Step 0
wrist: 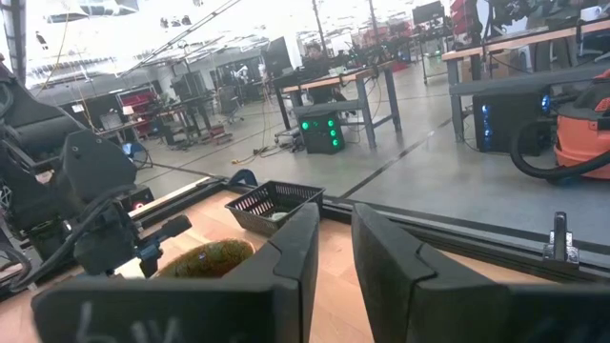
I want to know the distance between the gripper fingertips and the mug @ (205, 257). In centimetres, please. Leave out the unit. 22.8
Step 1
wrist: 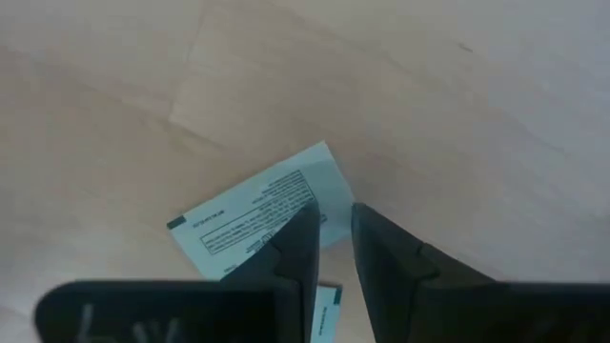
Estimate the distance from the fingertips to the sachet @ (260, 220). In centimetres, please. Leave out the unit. 2.6
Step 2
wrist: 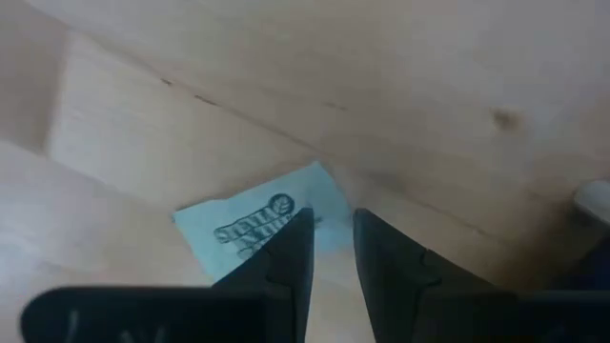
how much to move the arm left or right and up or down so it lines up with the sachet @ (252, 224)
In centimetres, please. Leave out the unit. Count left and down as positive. (2.9, 0.5)
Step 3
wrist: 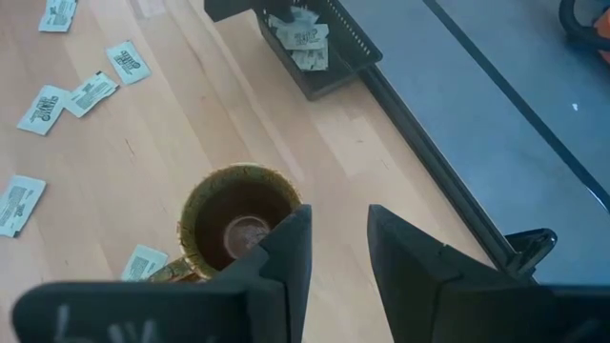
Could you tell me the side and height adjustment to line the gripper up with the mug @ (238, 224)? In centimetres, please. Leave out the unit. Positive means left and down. (8.3, 12.3)
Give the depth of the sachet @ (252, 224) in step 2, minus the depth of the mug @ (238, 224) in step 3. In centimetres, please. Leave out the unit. -22.6
